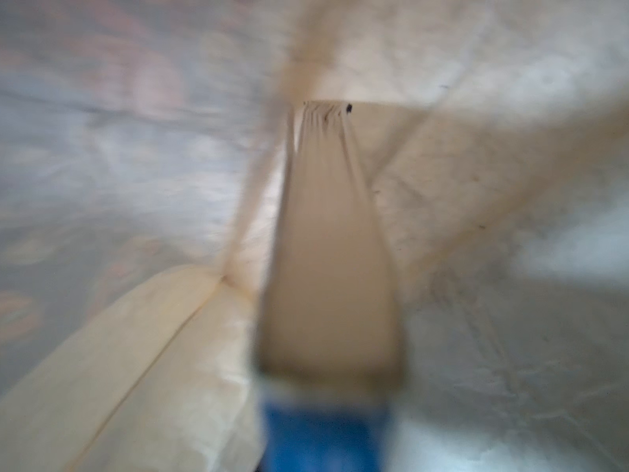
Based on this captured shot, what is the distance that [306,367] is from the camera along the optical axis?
91mm

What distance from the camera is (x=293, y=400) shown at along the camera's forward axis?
85 millimetres

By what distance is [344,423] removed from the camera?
0.07 metres

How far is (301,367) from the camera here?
9.1 cm

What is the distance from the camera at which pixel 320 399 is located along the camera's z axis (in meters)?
0.08

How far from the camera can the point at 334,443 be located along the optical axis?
0.07 metres

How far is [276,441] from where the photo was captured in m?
0.07
